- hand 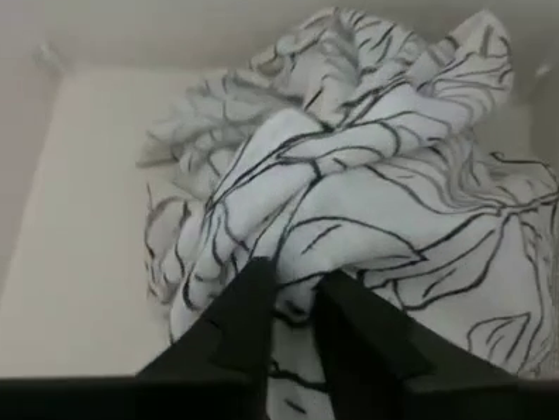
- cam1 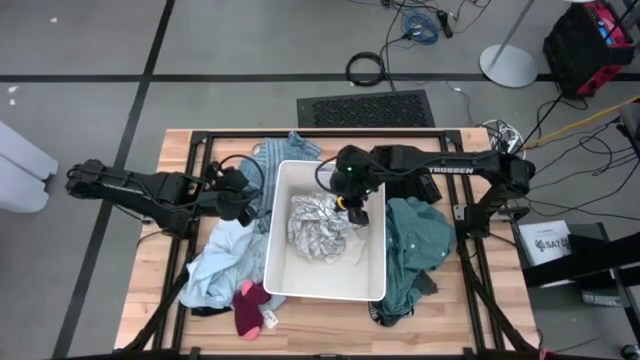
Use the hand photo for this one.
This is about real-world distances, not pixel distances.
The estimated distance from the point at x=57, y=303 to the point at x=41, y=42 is 18 cm.
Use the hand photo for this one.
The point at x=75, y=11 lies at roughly 29 cm from the camera.
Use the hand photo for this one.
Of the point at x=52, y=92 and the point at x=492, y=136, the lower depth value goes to the point at x=492, y=136.
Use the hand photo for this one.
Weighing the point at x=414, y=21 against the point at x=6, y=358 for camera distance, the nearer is the point at x=414, y=21.
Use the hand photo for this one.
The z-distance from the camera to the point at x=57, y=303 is 30 cm.
